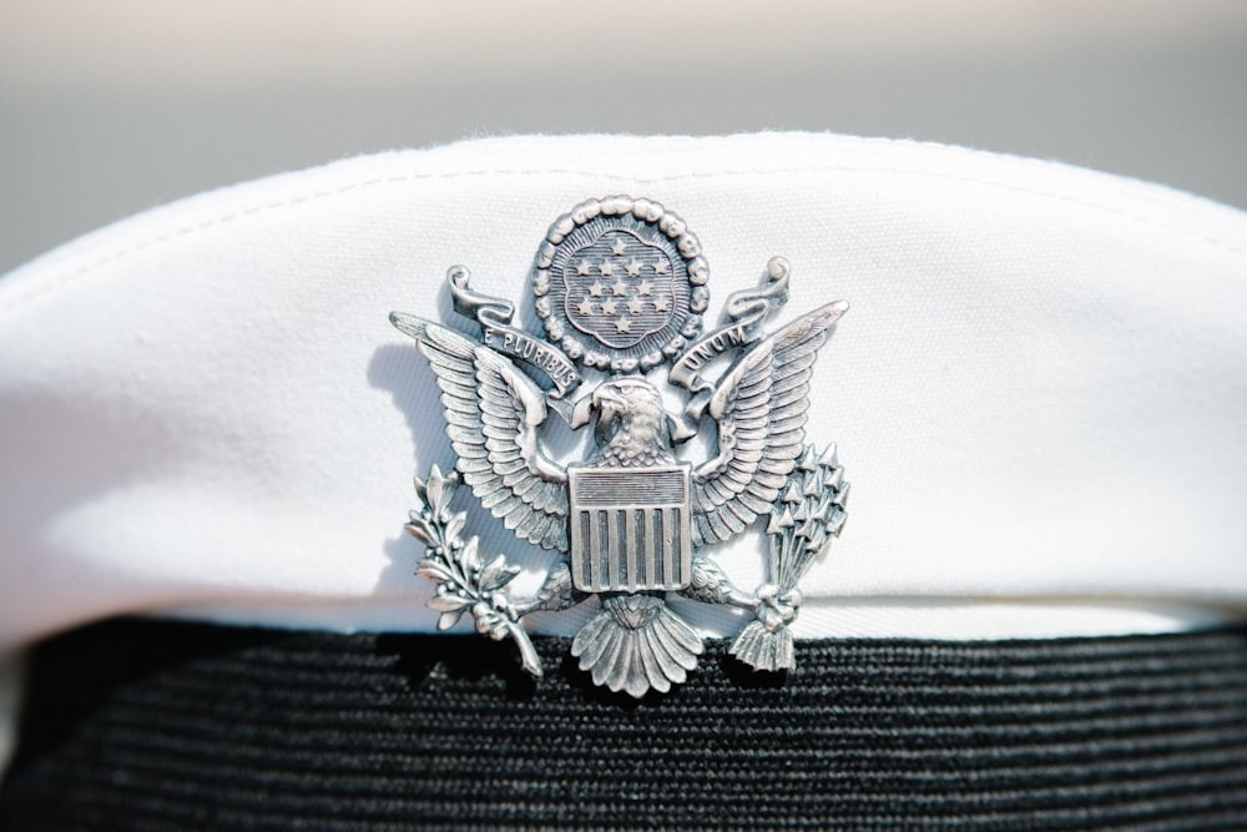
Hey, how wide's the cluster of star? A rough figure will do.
Somewhere near 0.01 m.
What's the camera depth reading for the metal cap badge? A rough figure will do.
Depth: 0.21 m.
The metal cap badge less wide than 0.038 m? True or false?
false
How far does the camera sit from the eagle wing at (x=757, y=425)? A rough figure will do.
0.21 m from the camera.
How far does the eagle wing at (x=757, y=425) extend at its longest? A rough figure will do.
Roughly 0.03 m.
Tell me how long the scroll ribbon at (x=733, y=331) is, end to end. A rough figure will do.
I'd say 0.02 m.
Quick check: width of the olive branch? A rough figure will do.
0.01 m, roughly.
